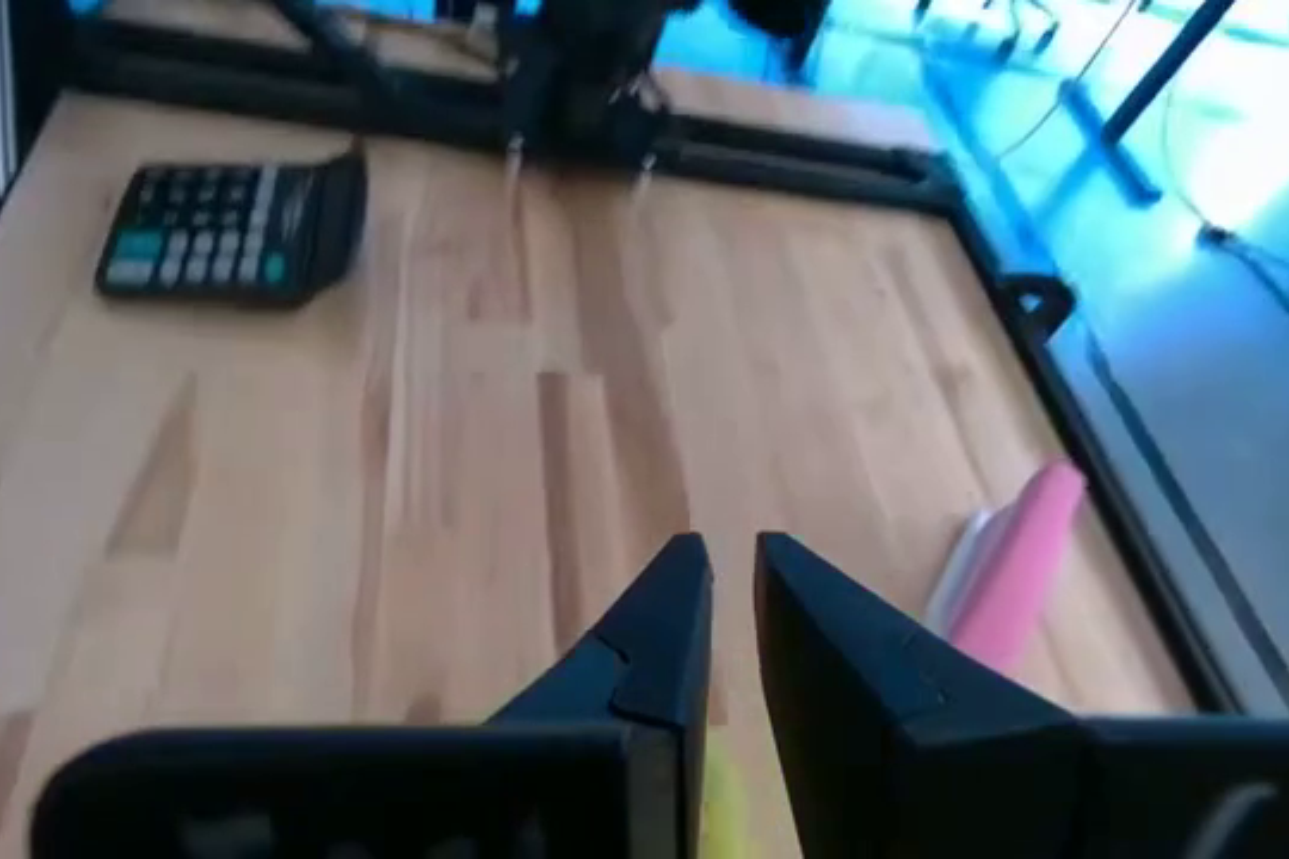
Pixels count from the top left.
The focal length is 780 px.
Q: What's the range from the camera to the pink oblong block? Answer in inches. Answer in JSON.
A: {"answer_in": 17.2}
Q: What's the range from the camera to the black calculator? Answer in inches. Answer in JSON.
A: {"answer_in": 18.6}
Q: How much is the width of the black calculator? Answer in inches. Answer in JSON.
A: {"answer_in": 5.7}
